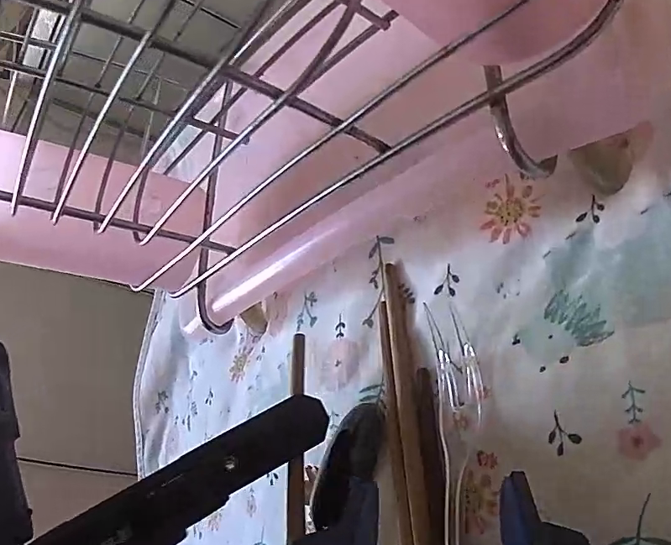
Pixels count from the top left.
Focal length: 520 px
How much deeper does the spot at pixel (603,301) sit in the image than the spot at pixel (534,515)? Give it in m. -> Around 0.034 m deeper.
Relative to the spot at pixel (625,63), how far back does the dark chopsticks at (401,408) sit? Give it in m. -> Looks like 0.059 m.
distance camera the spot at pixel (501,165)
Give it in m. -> About 0.131 m from the camera.
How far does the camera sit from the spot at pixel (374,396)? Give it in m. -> Roughly 0.182 m from the viewpoint.
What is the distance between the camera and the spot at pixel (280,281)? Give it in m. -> I'd estimate 0.210 m.
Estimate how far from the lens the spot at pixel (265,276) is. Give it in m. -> 0.211 m from the camera.
